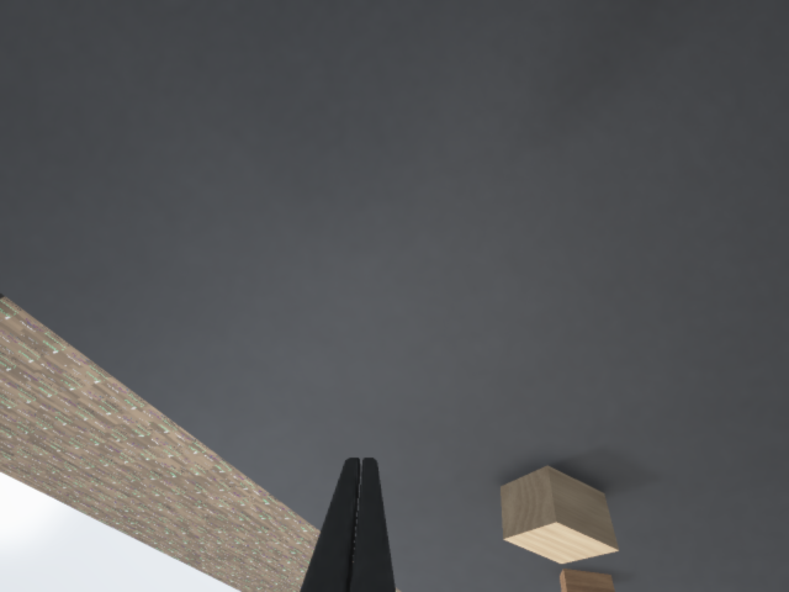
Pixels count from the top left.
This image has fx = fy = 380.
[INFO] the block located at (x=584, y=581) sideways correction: 201mm to the right
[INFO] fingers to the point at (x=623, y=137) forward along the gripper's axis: 38mm
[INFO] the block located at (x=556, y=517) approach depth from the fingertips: 68mm
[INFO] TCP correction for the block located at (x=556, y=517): 115mm to the right and 116mm down
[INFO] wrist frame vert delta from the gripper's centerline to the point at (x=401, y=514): 226mm down
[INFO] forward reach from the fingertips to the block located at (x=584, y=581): 138mm
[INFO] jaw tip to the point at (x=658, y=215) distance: 143mm
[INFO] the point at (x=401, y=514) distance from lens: 361mm
